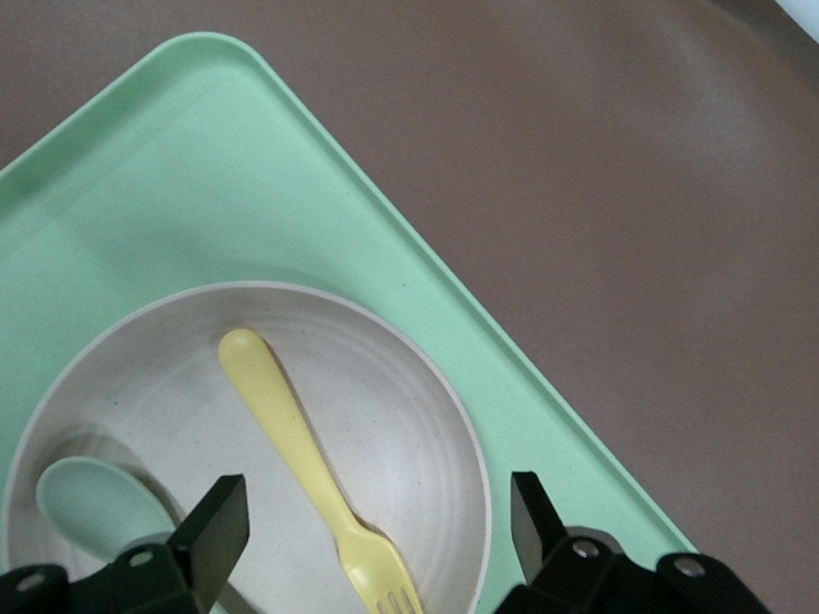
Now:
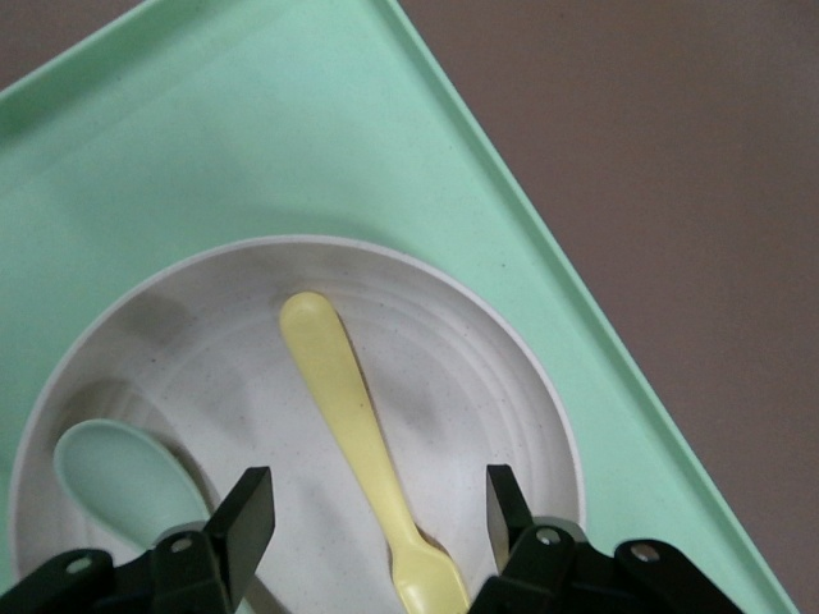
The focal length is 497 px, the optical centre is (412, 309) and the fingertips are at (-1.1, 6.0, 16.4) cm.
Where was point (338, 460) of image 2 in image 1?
[281, 468]
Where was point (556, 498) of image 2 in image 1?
[467, 475]
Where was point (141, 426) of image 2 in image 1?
[111, 460]
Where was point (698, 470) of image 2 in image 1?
[593, 438]
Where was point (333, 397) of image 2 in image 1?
[270, 414]
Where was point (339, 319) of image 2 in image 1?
[268, 347]
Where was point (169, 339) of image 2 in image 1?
[128, 383]
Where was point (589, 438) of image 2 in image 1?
[496, 422]
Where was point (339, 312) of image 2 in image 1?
[268, 342]
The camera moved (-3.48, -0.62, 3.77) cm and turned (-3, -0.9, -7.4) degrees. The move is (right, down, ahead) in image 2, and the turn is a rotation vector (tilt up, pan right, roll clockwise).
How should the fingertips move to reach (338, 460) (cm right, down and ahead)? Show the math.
Match in image 1: (281, 468)
Lens distortion: small
With the camera's turn undone = (281, 468) rotated by (3, 0.9, 7.4) degrees = (274, 422)
Parallax in x = 274 - 338 = -64 px
Pixels from centre = 274 - 412 = -138 px
Depth = (focal length * move right - pixels from centre * move ahead) / parallax = (497 * (-3.48) - (-138) * 3.77) / (-64) = (-1729.56 - (-520.26)) / (-64) = -1209.3 / (-64) = 18.9 cm
Right of the camera = (x - centre x) * depth / focal length = (338 - 412) * 18.9 / 497 = -2.8 cm
Down from the camera = (y - centre y) * depth / focal length = (460 - 309) * 18.9 / 497 = 5.7 cm
Offset = (right, down, depth) - fingertips = (-2.8, 5.7, 18.9) - (-1.1, 6.0, 16.4) = (-1.7, -0.3, 2.5) cm
Would closing now pinch that exact spot? no
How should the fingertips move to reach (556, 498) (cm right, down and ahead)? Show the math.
Match in image 1: (467, 475)
Lens distortion: small
With the camera's turn undone = (467, 475) rotated by (3, 0.9, 7.4) degrees = (454, 453)
Parallax in x = 454 - 556 = -102 px
Pixels from centre = 454 - 412 = 42 px
Depth = (focal length * move right - pixels from centre * move ahead) / parallax = (497 * (-3.48) - 42 * 3.77) / (-102) = (-1729.56 - 158.34) / (-102) = -1887.9 / (-102) = 18.5 cm
Right of the camera = (x - centre x) * depth / focal length = (556 - 412) * 18.5 / 497 = 5.4 cm
Down from the camera = (y - centre y) * depth / focal length = (498 - 309) * 18.5 / 497 = 7.0 cm
Offset = (right, down, depth) - fingertips = (5.4, 7.0, 18.5) - (-1.1, 6.0, 16.4) = (6.5, 1.0, 2.1) cm
Would closing now pinch that exact spot? no
